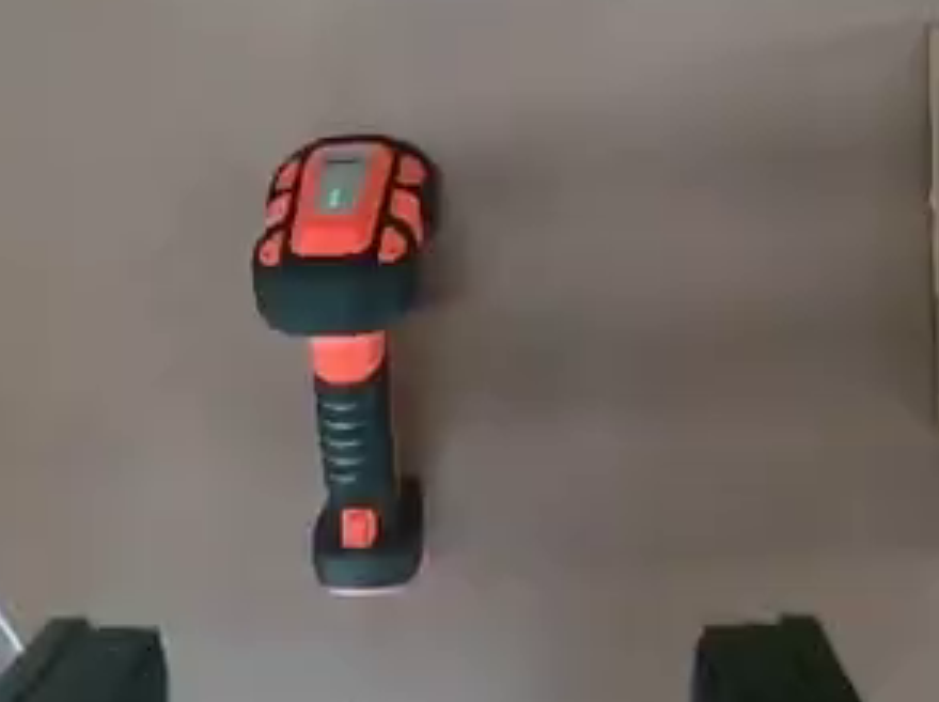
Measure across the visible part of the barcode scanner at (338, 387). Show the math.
True size ≈ 20.0 cm
Opposite edges: (329, 587), (350, 136)
Size in pixels = √((350 − 329)² + (587 − 136)²) = 451 px
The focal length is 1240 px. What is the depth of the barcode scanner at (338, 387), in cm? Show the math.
Distance = focal length × true size / size in pixels = 1240 × 20.0 / 451 = 55.0 cm
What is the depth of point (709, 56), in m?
0.555
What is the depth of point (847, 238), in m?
0.571
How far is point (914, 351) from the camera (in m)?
0.581
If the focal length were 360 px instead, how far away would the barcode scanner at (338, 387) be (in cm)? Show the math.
Distance = focal length × true size / size in pixels = 360 × 20.0 / 451 = 16.0 cm
